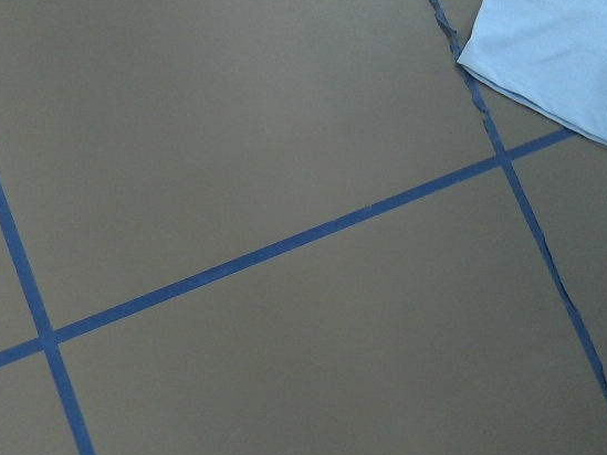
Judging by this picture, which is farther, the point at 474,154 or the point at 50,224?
the point at 474,154

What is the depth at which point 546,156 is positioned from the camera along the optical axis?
476 mm

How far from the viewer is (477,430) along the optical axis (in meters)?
0.416

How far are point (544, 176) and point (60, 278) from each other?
41.7 centimetres

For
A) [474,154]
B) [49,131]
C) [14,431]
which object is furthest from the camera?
[474,154]

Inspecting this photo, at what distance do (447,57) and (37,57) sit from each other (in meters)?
0.350

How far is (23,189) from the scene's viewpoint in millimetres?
378

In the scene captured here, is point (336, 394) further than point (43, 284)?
Yes

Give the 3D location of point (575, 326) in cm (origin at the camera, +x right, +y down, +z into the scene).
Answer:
(23.3, 8.5, 45.0)

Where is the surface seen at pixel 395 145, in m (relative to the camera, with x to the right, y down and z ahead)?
(0.079, -0.071, 0.447)

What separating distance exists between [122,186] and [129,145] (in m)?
0.034

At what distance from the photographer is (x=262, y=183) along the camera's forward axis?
41.6cm

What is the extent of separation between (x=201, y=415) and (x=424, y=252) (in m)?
0.219

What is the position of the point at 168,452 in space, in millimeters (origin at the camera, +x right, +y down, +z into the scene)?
(-97, 161, 366)

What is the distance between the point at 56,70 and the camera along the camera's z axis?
0.399 m

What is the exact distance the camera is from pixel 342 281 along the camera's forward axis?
1.362 feet

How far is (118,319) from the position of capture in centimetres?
37.5

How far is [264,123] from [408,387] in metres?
0.243

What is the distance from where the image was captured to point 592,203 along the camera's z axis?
47.7cm

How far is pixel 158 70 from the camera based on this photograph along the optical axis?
416mm

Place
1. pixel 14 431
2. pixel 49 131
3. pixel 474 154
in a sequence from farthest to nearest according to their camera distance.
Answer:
pixel 474 154, pixel 49 131, pixel 14 431

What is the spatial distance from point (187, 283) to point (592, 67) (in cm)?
43.2

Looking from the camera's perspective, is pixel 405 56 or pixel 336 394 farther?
pixel 405 56
